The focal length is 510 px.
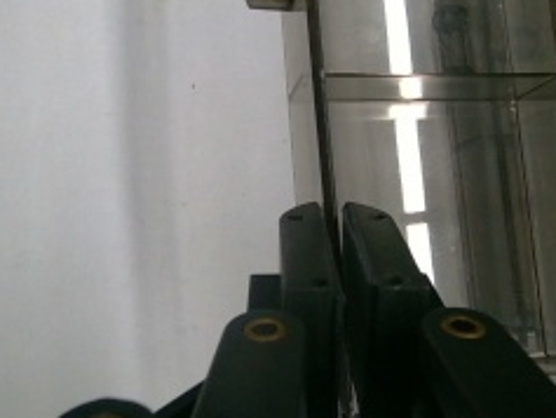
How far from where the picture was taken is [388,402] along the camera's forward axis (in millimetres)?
77

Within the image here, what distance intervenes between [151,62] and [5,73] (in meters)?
0.053

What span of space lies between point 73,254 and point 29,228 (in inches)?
0.71

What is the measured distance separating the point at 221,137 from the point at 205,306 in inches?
2.57

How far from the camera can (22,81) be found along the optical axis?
0.190 metres

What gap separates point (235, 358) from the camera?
0.213 ft

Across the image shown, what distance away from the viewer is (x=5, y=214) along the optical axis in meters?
0.184

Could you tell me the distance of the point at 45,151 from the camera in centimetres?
18.9

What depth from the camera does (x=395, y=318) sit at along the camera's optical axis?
7.5 cm

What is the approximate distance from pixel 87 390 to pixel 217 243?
70mm

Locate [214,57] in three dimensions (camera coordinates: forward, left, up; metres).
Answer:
(0.203, 0.025, 0.060)

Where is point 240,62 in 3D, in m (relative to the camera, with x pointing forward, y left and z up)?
(0.205, 0.015, 0.059)

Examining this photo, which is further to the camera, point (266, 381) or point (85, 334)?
point (85, 334)

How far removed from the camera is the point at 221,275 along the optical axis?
19.5 centimetres

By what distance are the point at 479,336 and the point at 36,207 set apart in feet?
0.543

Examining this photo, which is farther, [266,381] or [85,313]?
[85,313]

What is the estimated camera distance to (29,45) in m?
0.191

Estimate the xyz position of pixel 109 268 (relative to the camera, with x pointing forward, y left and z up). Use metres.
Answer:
(0.188, 0.062, -0.022)

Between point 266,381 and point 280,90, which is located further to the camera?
point 280,90

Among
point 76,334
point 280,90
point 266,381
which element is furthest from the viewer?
point 280,90

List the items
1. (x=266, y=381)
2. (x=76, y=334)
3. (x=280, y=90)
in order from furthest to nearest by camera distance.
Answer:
(x=280, y=90) → (x=76, y=334) → (x=266, y=381)

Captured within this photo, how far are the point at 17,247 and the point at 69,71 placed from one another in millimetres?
68

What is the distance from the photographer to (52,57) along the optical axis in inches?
7.57
